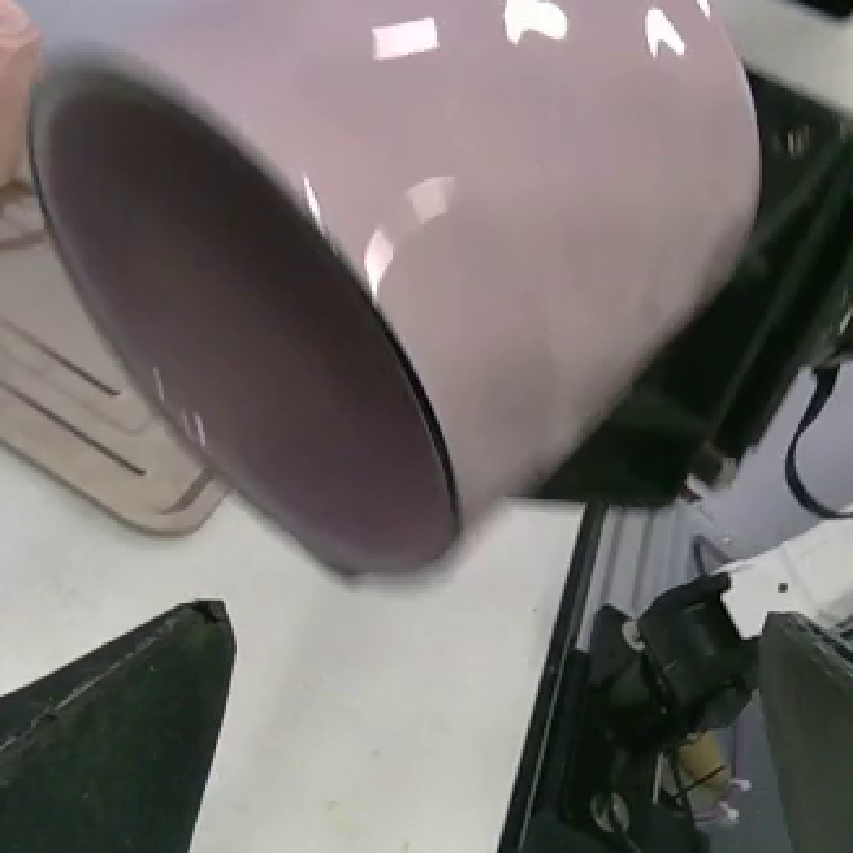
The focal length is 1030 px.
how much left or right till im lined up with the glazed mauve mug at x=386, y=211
1.1 centimeters left
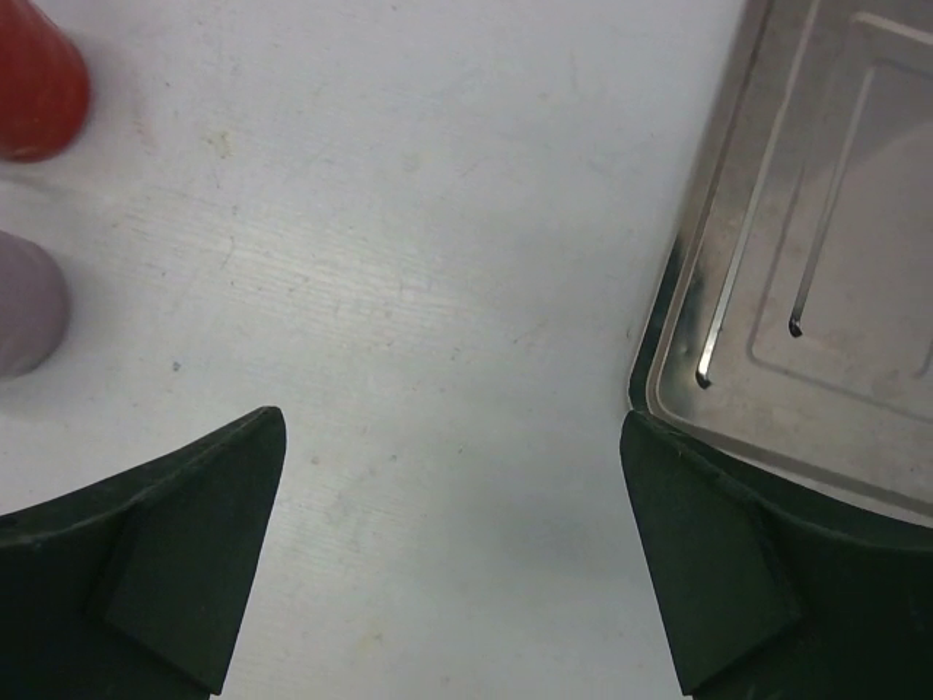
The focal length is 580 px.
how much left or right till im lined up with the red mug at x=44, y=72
20.1 centimeters left
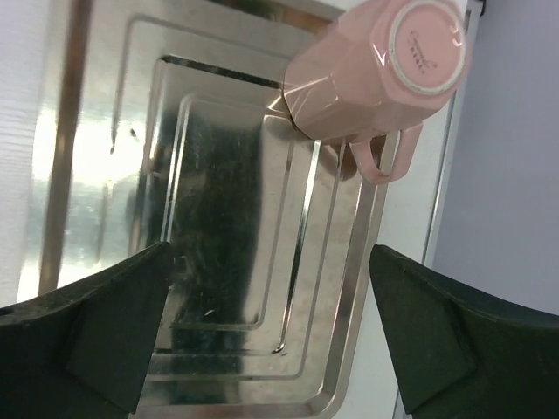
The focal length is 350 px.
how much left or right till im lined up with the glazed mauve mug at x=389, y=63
5.7 centimeters right
